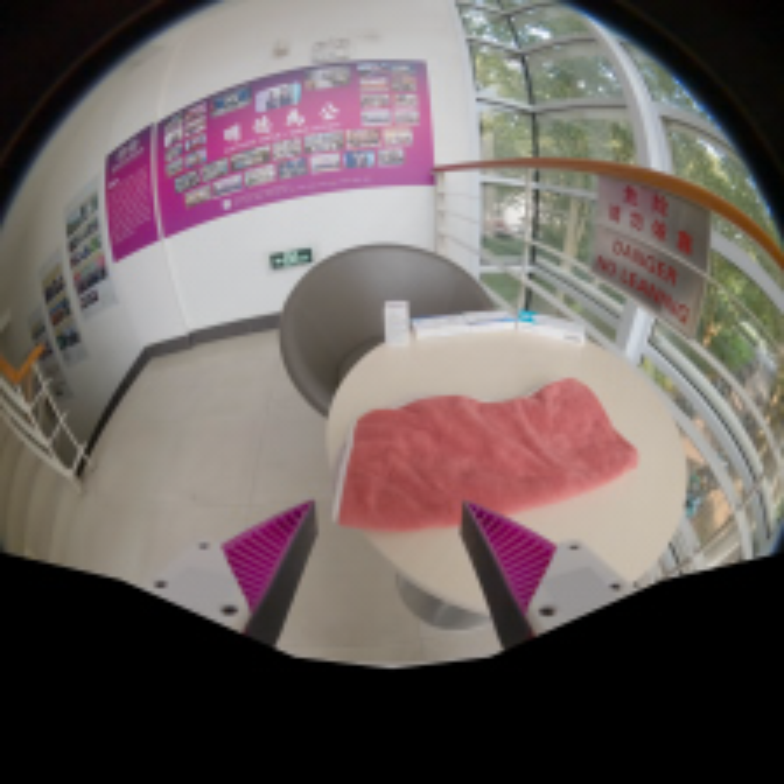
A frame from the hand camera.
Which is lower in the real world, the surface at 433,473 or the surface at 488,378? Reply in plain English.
It's the surface at 488,378.
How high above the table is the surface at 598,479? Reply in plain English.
Its height is 18 millimetres.
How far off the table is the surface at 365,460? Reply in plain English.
Its height is 21 millimetres.
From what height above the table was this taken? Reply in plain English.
It's 291 millimetres up.
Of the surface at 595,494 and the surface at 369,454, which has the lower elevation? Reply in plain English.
The surface at 595,494 is lower.
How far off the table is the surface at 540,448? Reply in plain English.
Its height is 22 millimetres.
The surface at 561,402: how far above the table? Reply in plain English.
Its height is 28 millimetres.
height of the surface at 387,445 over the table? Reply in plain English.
It's 23 millimetres up.
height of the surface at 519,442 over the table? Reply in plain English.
Its height is 21 millimetres.
